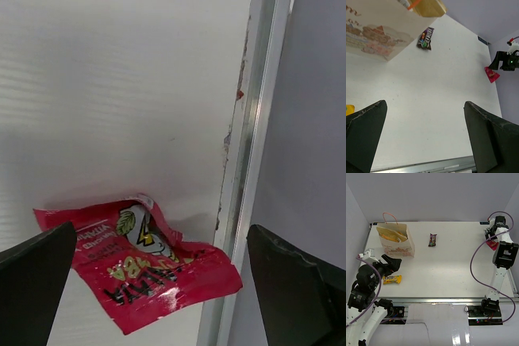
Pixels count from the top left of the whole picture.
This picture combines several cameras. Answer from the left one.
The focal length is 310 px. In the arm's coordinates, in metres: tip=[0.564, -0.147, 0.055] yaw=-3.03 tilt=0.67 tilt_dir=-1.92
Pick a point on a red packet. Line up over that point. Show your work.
Red packet: pixel (138, 266)
Going straight down, the gripper lands at: (153, 219)
Offset right in the image ≈ -0.010 m
Offset up in the image ≈ -0.022 m
Image right, in the arm's axes = (cos(yaw), sin(yaw)) = (cos(-3.03), sin(-3.03)) = (-0.994, -0.111)
Image up, in the arm's axes = (-sin(yaw), cos(yaw)) = (0.111, -0.994)
Move = offset right * image right + offset up * image up = -0.010 * (-0.994, -0.111) + (-0.022) * (0.111, -0.994) = (0.007, 0.023) m
Target = tip + move = (0.564, -0.147) + (0.007, 0.023) = (0.571, -0.124) m
Distance to move = sqrt(0.007^2 + 0.023^2) = 0.024 m
Lined up before moving (within 0.02 m)? 0.024 >= 0.02, so no
